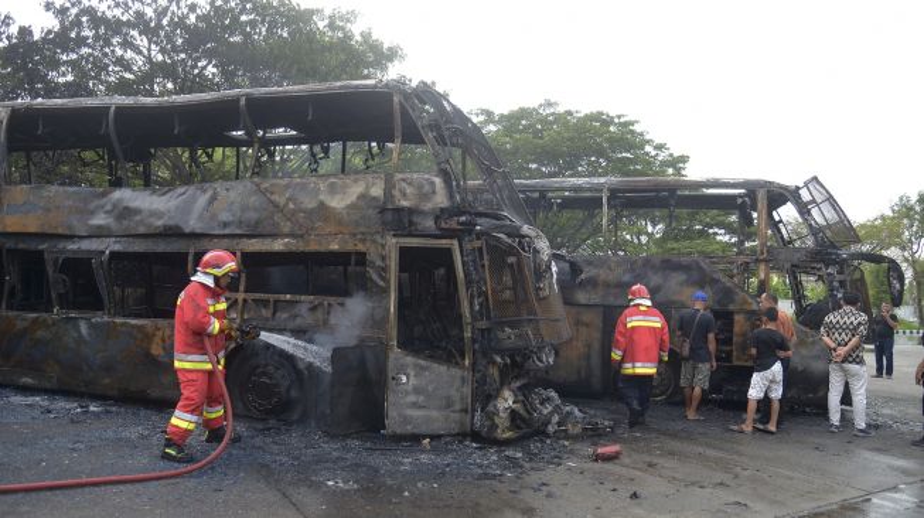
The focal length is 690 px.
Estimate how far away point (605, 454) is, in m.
5.859
